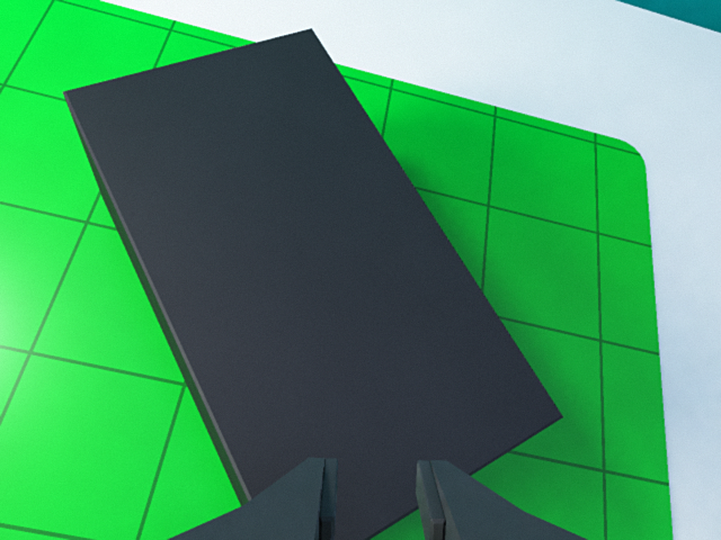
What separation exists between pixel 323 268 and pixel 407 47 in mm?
177

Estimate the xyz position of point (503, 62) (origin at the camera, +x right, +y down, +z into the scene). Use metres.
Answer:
(0.075, -0.109, 0.310)

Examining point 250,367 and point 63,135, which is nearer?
point 250,367

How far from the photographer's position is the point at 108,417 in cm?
19.9

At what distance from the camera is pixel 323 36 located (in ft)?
0.963

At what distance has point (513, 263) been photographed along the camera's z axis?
0.257 meters

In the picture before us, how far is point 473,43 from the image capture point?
1.023ft

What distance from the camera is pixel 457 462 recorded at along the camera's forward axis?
0.501 feet

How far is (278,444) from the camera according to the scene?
146 millimetres

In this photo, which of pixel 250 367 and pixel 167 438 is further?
pixel 167 438

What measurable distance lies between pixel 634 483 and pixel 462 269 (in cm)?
12.0

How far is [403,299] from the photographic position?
16.9 cm

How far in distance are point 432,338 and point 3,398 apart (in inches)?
5.65

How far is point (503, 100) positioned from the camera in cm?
29.8

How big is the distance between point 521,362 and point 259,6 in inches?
8.81

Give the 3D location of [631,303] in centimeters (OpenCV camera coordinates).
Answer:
(11.9, 1.5, 26.0)

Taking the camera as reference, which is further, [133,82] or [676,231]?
[676,231]
